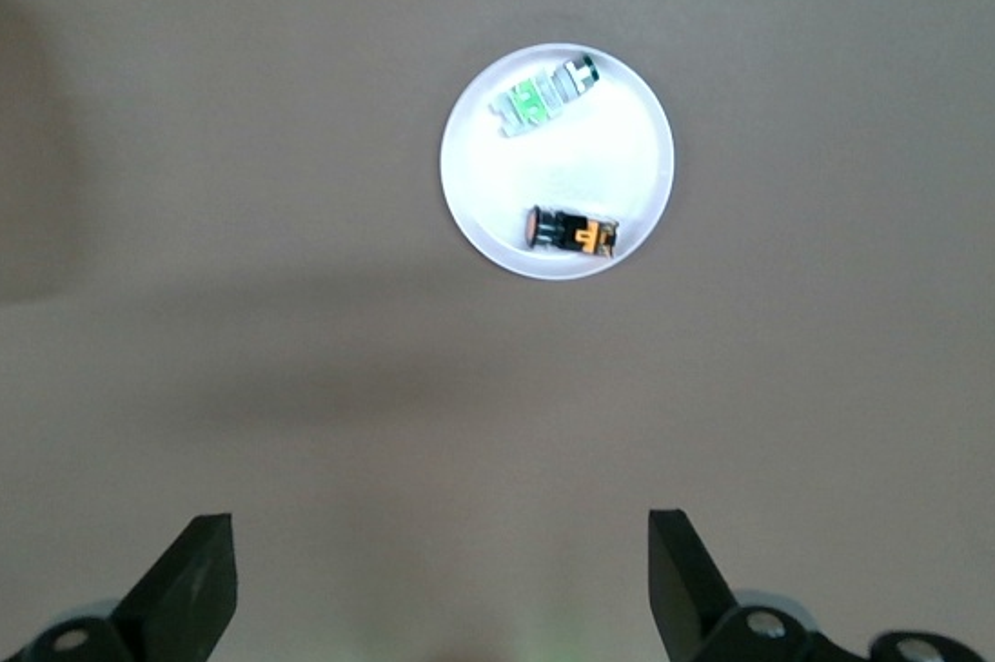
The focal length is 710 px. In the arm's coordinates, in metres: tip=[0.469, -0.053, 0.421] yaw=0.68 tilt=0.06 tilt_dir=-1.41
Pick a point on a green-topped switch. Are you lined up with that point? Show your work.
Green-topped switch: at (543, 97)
Spot straight below the gripper: (484, 255)
Gap right in the image ~ 0.047 m
Gap up in the image ~ 0.124 m
Image right, in the arm's axes = (cos(yaw), sin(yaw)) = (cos(0.68), sin(0.68)) = (0.778, 0.629)
Image up, in the arm's axes = (-sin(yaw), cos(yaw)) = (-0.629, 0.778)
Move = gap right * image right + gap up * image up = 0.047 * (0.778, 0.629) + 0.124 * (-0.629, 0.778) = (-0.041, 0.126) m
Target = tip + move = (0.469, -0.053) + (-0.041, 0.126) = (0.428, 0.073) m
Length of the move = sqrt((-0.041)**2 + 0.126**2) = 0.133 m
Lined up (within 0.02 m)? 0.133 >= 0.02, so no
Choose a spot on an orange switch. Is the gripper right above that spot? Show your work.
Orange switch: at (572, 233)
Spot straight below the gripper: (484, 255)
Gap right in the image ~ 0.069 m
Gap up in the image ~ 0.019 m
Image right, in the arm's axes = (cos(yaw), sin(yaw)) = (cos(0.68), sin(0.68)) = (0.778, 0.629)
Image up, in the arm's axes = (-sin(yaw), cos(yaw)) = (-0.629, 0.778)
Move = gap right * image right + gap up * image up = 0.069 * (0.778, 0.629) + 0.019 * (-0.629, 0.778) = (0.042, 0.058) m
Target = tip + move = (0.469, -0.053) + (0.042, 0.058) = (0.511, 0.005) m
Length of the move = sqrt(0.042**2 + 0.058**2) = 0.072 m
Lined up (within 0.02 m)? 0.072 >= 0.02, so no
